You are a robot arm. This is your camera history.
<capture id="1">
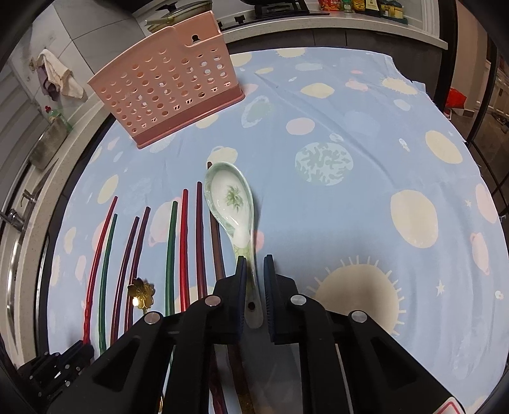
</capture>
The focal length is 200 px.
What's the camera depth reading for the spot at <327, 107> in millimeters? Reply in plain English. That's 196 mm.
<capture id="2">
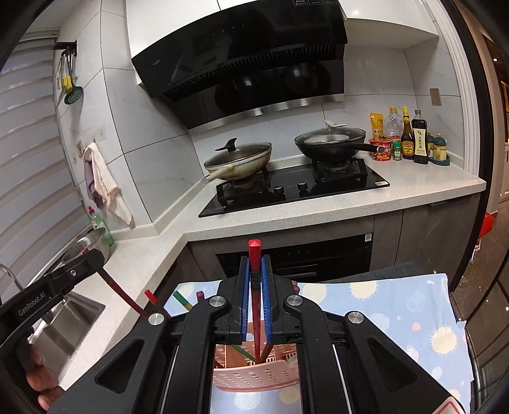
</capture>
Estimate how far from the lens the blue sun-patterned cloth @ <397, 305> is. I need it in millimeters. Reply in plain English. The blue sun-patterned cloth @ <397, 305> sits about 287 mm away.
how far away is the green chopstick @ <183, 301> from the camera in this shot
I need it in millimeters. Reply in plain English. Maybe 216 mm.
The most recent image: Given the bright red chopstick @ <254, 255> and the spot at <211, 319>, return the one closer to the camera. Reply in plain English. Pretty sure it's the spot at <211, 319>.
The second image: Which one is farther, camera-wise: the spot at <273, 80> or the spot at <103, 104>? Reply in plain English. That's the spot at <273, 80>.
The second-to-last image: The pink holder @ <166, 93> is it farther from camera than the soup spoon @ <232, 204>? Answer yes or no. Yes
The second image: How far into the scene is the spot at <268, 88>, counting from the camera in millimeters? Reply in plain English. 819 mm.
